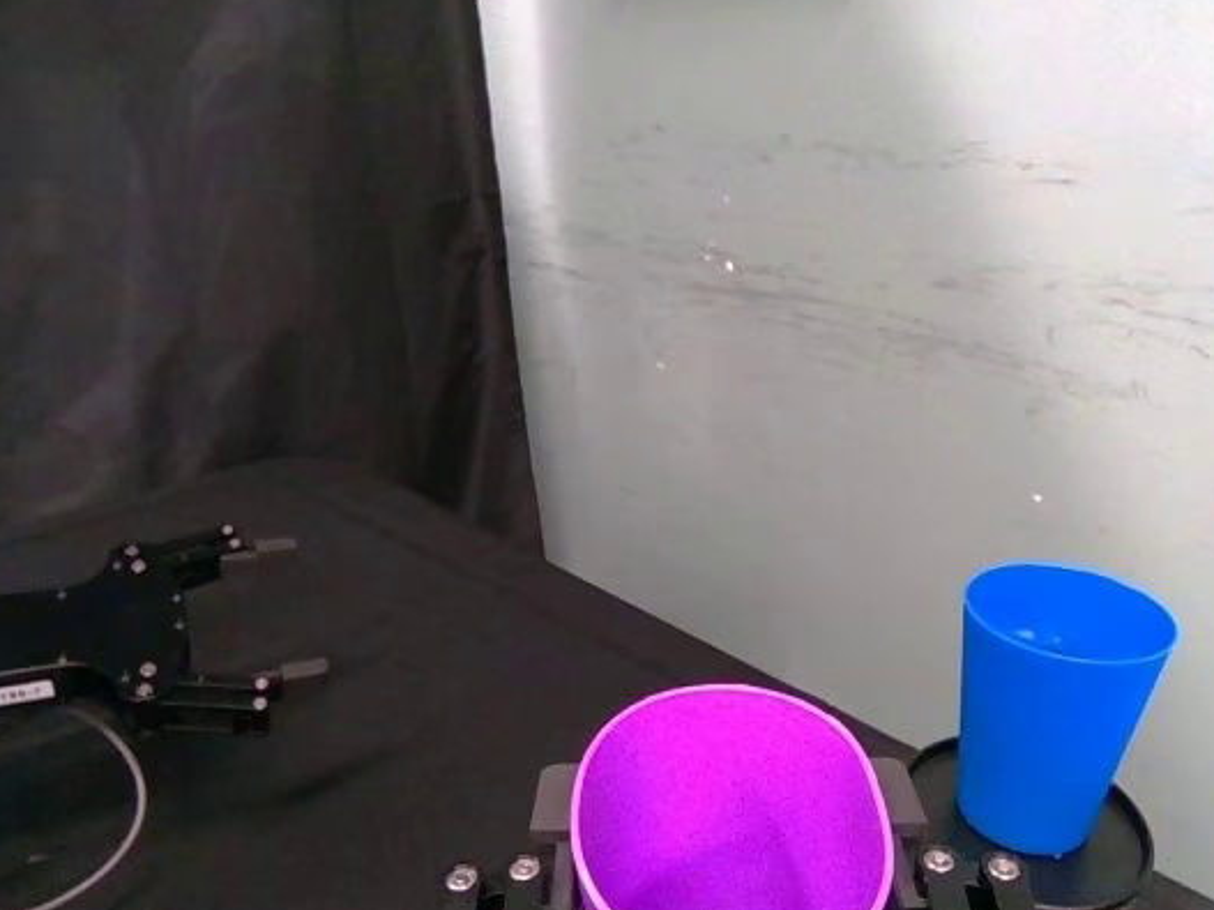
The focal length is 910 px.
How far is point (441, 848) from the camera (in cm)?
42.2
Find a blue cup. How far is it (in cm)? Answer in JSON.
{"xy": [1042, 699], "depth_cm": 26.9}
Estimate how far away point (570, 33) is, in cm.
91.0
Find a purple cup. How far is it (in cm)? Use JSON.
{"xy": [731, 830], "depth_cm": 16.9}
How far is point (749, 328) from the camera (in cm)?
86.4
